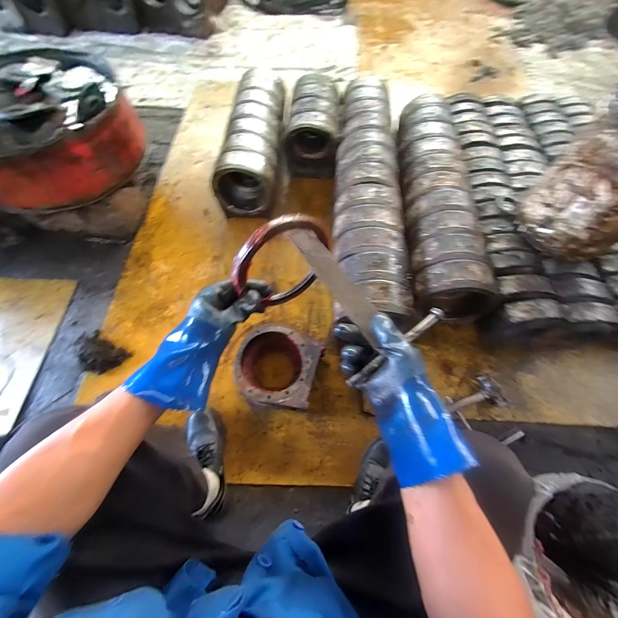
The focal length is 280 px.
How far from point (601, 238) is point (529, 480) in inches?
29.50

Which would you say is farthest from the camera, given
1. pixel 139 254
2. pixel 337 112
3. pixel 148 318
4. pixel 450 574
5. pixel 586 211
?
pixel 337 112

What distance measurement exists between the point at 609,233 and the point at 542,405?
19.74 inches

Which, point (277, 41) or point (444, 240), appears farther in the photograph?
point (277, 41)

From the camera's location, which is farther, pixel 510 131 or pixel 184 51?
pixel 184 51

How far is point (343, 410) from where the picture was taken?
2.715 ft

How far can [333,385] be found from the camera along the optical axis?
2.860 feet

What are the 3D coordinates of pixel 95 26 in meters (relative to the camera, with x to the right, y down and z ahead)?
(-1.206, -1.594, 1.559)

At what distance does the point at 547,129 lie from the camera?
1098mm

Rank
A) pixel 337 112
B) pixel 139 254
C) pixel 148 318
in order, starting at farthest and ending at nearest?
pixel 337 112 > pixel 139 254 > pixel 148 318

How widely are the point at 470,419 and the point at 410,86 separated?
66.49 inches

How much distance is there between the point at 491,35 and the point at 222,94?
1715 mm

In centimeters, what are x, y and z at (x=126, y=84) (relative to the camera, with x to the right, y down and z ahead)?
(-94.5, -116.5, 143.4)

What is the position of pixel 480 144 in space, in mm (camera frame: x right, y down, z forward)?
(649, -623, 1049)

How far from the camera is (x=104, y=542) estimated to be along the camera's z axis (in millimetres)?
331

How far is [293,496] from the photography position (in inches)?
27.98

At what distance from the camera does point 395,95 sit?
4.836 feet

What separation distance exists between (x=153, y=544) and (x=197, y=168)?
4.171 ft

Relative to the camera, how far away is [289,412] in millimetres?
802

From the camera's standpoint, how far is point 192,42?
1.632 m

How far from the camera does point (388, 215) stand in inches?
32.87

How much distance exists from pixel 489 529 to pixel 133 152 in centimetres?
125.4

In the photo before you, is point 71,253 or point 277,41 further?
point 277,41
